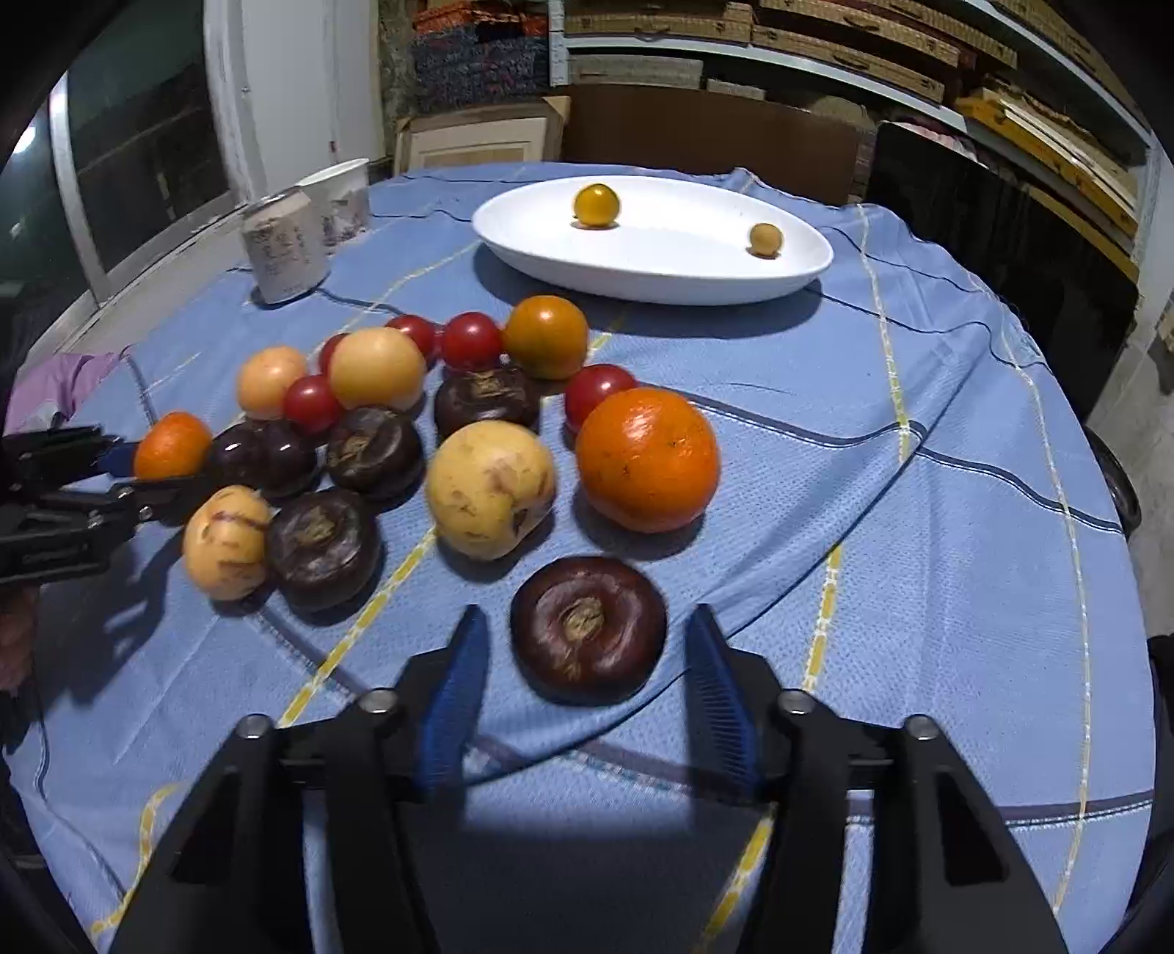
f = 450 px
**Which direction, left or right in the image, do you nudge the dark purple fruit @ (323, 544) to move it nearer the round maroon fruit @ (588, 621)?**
Right

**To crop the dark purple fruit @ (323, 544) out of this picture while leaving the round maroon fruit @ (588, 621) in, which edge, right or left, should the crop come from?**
Left

